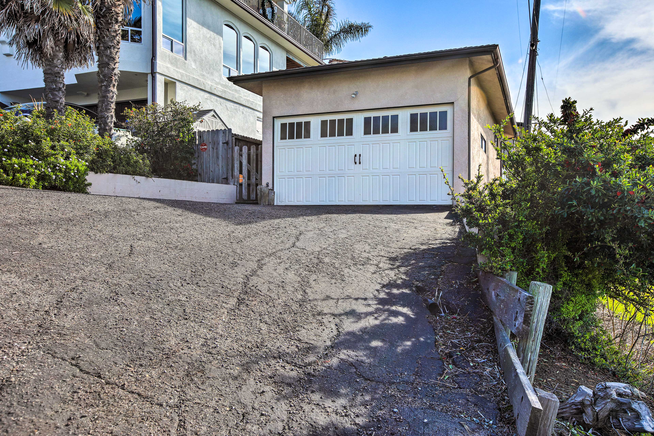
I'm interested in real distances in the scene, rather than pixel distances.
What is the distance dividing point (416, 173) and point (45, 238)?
7.89 meters

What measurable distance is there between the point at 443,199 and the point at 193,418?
8720 millimetres

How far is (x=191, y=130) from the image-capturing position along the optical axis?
41.0 ft

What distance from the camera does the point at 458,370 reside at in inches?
117

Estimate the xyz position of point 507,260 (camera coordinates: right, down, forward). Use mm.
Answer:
(1522, 361, 3568)

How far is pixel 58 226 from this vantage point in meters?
5.00

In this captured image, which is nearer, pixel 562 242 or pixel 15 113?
pixel 562 242

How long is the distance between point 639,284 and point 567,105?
205 cm

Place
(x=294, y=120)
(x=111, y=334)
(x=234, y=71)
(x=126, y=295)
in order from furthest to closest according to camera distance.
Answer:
(x=234, y=71)
(x=294, y=120)
(x=126, y=295)
(x=111, y=334)

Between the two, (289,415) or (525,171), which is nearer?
(289,415)

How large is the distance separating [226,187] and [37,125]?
14.5 feet

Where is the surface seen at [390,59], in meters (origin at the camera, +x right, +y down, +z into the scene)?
(1.53, -3.80, 10.13)

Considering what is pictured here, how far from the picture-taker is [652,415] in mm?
2771

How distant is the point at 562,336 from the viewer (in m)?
3.61

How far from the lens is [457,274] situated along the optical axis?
4.53 m

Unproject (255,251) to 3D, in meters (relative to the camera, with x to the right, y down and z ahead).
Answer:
(-0.85, 0.40, 5.02)

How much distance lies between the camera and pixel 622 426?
2.60m

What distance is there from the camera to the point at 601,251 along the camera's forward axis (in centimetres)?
347

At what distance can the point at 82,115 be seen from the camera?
33.9 feet

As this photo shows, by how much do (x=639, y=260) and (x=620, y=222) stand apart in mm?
428

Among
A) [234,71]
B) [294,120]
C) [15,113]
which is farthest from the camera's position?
[234,71]

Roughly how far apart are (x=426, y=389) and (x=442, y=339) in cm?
74

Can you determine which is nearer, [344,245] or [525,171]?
[525,171]
